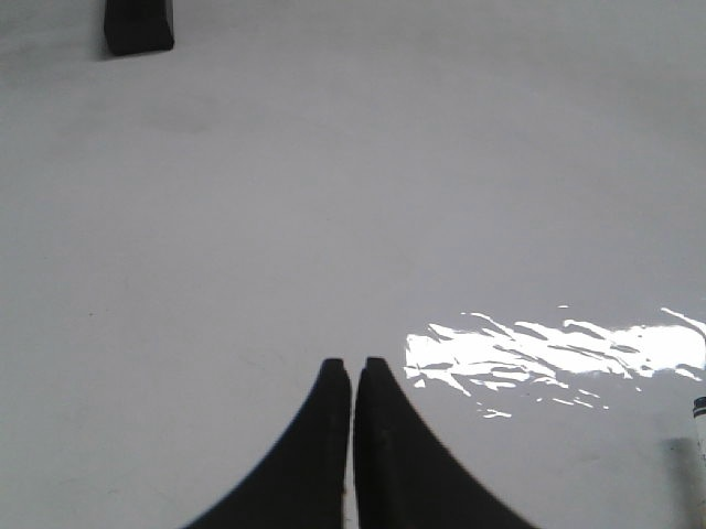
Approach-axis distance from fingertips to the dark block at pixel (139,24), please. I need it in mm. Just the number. 352
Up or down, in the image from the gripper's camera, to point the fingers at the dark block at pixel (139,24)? up
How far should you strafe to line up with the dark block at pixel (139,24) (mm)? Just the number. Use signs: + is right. -157
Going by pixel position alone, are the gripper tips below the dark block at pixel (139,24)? yes
